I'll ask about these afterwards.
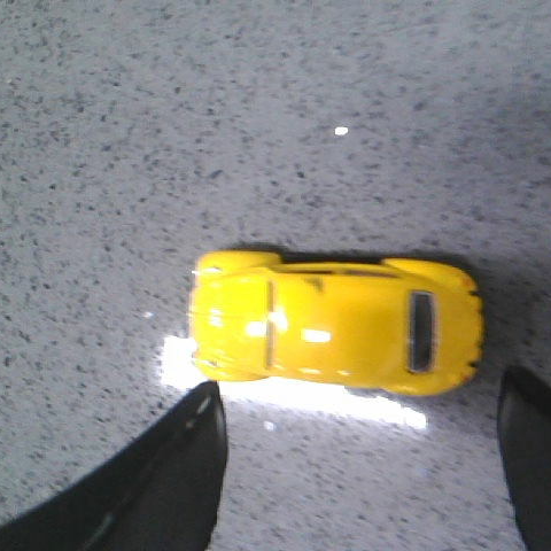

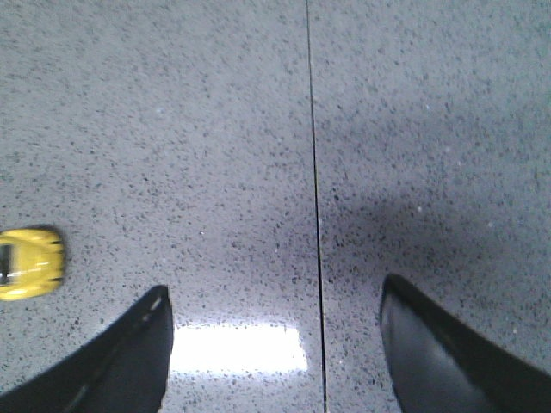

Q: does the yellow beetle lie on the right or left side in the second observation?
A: left
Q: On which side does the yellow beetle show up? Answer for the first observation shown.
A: right
